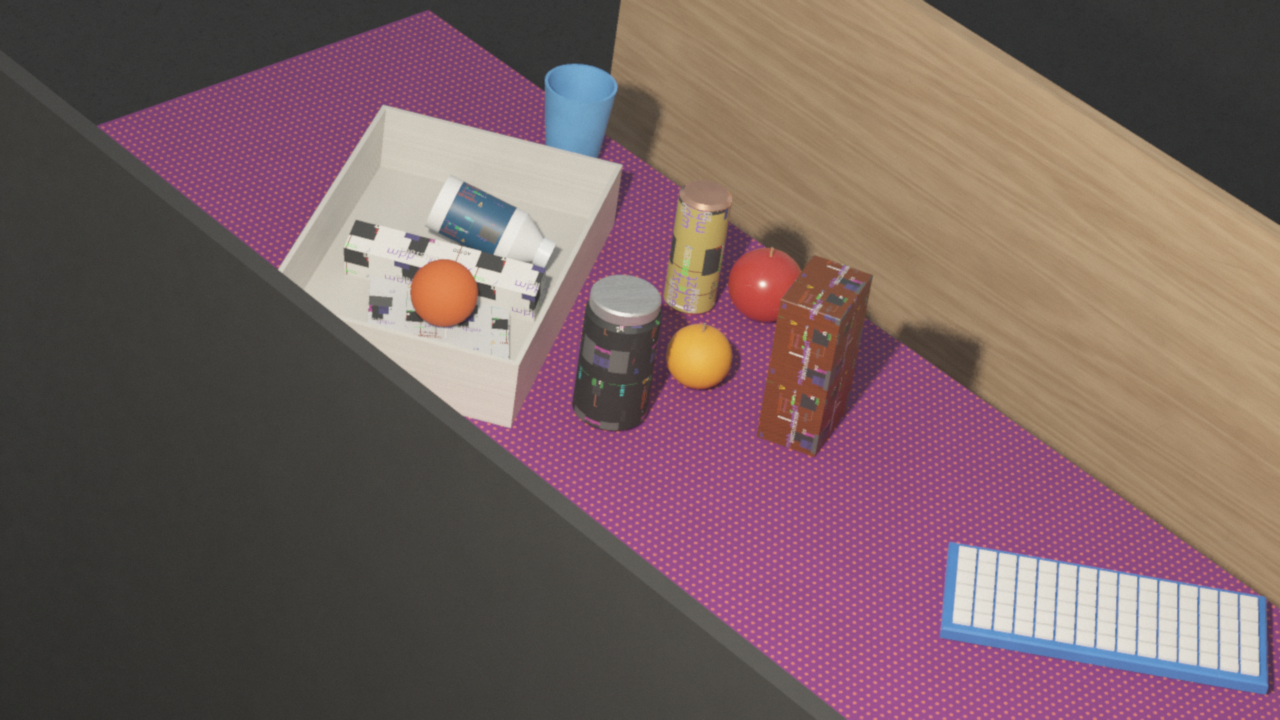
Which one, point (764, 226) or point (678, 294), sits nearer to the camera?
point (678, 294)

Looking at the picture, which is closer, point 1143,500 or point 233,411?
point 233,411

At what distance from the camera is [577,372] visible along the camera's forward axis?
3.61m

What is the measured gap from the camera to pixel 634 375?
357.6 cm

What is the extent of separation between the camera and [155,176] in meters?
3.40

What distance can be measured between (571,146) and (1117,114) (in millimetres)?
2129

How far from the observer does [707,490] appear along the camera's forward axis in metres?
3.56

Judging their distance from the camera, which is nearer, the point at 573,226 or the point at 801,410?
the point at 801,410

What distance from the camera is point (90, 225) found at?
137.27 inches

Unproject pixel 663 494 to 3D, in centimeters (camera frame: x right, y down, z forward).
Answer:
(2.2, 12.7, 354.8)

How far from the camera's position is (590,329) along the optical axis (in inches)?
140.14

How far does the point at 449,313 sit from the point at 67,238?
385mm

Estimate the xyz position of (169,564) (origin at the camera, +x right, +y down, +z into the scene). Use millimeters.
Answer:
(-450, 196, 3585)

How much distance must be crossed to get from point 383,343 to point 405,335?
0.084ft

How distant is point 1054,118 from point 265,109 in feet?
2.76

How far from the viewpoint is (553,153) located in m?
3.87

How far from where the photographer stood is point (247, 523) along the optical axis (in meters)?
3.45
